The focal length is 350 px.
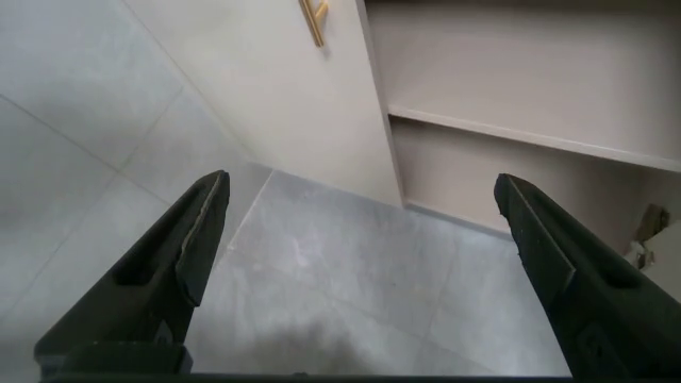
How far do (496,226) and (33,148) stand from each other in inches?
29.71

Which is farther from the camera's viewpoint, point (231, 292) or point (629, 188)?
point (231, 292)

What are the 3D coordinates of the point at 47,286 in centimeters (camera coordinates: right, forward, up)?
(-48.6, 57.4, -16.0)

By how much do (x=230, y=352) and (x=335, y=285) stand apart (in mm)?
290

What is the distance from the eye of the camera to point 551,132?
1.330ft

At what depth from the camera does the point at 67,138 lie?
20.88 inches

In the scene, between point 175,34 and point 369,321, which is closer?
point 175,34

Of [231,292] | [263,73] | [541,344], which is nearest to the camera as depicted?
[263,73]

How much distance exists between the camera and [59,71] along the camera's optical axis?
48.8 cm

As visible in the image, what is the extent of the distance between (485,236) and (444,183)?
164 millimetres

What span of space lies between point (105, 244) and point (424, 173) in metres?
0.625

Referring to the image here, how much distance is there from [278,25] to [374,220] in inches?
21.41

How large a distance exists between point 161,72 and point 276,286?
1.702ft

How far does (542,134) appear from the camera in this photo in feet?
1.336

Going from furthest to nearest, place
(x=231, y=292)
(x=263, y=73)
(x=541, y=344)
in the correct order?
(x=231, y=292) → (x=541, y=344) → (x=263, y=73)

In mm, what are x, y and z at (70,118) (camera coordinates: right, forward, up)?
(-407, 523, 109)

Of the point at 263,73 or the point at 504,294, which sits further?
the point at 504,294

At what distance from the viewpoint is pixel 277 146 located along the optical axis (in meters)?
0.717

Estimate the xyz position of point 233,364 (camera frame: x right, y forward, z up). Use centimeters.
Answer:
(-24.0, 78.5, -39.4)

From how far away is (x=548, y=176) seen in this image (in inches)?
25.40

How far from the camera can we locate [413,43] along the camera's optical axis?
0.525 meters

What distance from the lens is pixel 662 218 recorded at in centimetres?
46.1

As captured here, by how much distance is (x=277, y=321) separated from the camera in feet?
2.613
